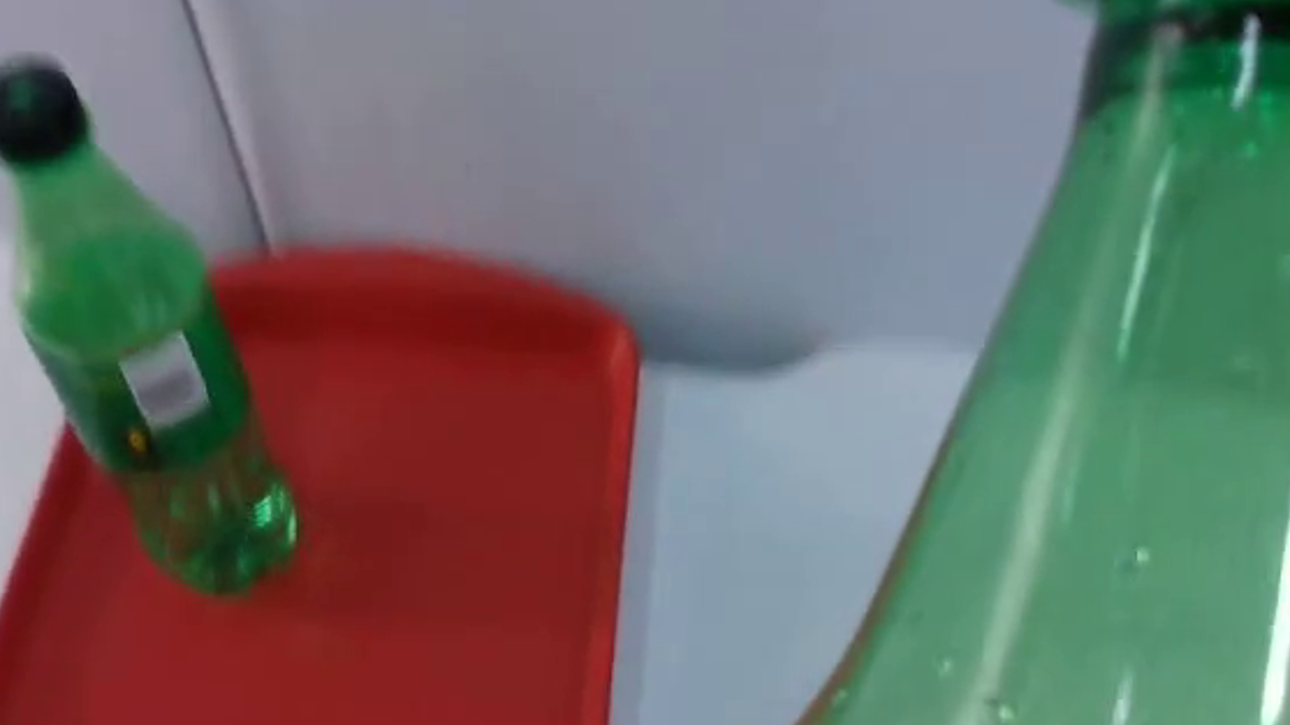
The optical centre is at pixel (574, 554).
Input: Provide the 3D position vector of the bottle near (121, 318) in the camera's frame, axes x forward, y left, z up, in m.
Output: [0.468, 0.149, 0.078]
